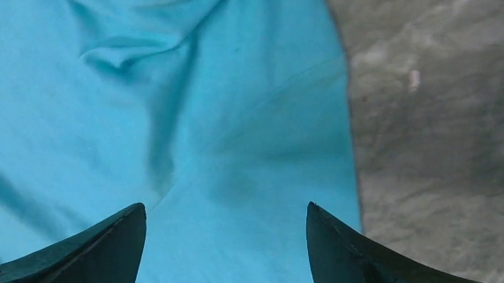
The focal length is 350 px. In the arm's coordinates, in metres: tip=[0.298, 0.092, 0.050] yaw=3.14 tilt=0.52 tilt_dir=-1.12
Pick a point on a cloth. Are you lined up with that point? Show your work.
Cloth: pixel (175, 86)
Where the gripper would land: (245, 175)
Gap right in the picture: about -0.036 m
Gap up in the picture: about 0.045 m
Picture right, in the arm's axes = (cos(yaw), sin(yaw)) = (cos(3.14), sin(3.14)) = (-1.000, 0.002)
Picture up, in the arm's axes = (-sin(yaw), cos(yaw)) = (-0.002, -1.000)
Move = gap right * picture right + gap up * picture up = -0.036 * (-1.000, 0.002) + 0.045 * (-0.002, -1.000) = (0.036, -0.045) m
Target = tip + move = (0.298, 0.092) + (0.036, -0.045) = (0.334, 0.047) m
Length of the move = sqrt(0.036^2 + (-0.045)^2) = 0.058 m
Lined up (within 0.02 m)? 0.058 >= 0.02, so no
